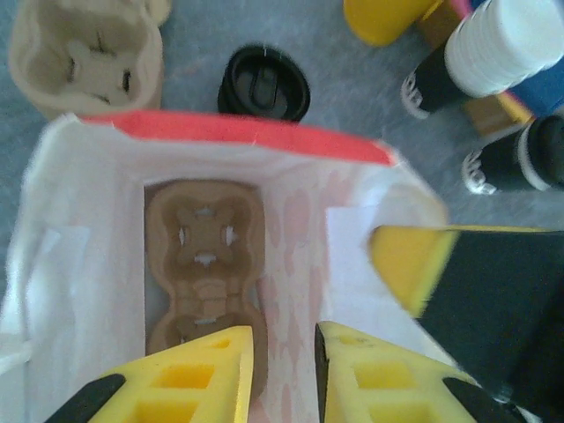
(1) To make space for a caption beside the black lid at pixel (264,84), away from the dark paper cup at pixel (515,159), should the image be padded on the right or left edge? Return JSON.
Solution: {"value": "left"}
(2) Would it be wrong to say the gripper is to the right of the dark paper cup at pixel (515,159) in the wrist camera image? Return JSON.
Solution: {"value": "yes"}
